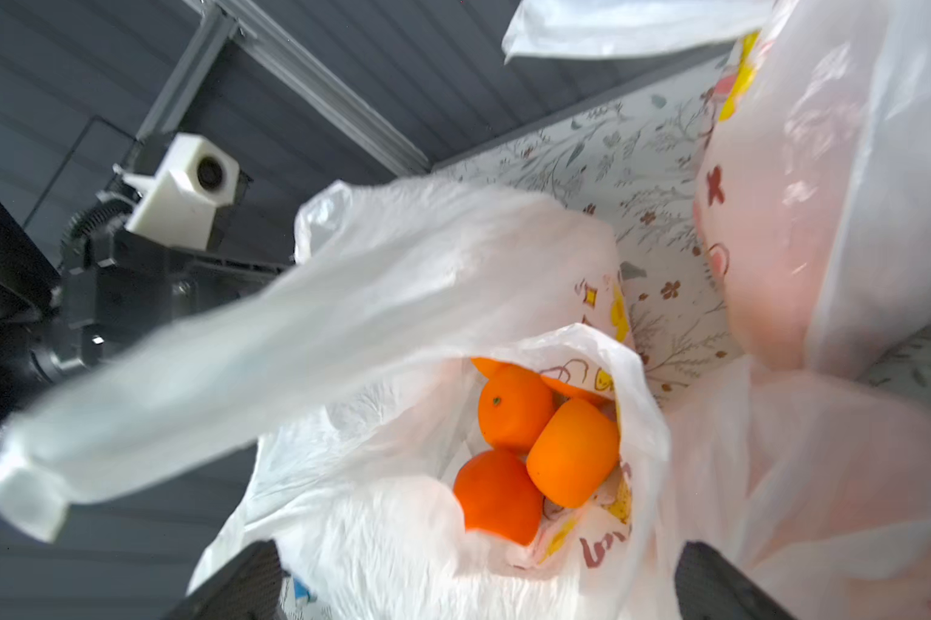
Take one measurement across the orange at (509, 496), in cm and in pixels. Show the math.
Real size ≈ 7.1 cm
Edge pixels: (455, 481), (542, 506)
Size in the image = √((542 - 455)² + (506 - 481)²) = 91 px
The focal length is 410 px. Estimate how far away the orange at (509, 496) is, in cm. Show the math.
Depth = focal length × real size / size in the image = 410 × 7.1 / 91 = 32.0 cm
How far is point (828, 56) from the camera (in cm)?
17.2
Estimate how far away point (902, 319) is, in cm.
20.1
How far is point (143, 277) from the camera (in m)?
0.208
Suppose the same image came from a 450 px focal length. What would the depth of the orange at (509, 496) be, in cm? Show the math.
Depth = focal length × real size / size in the image = 450 × 7.1 / 91 = 35.1 cm
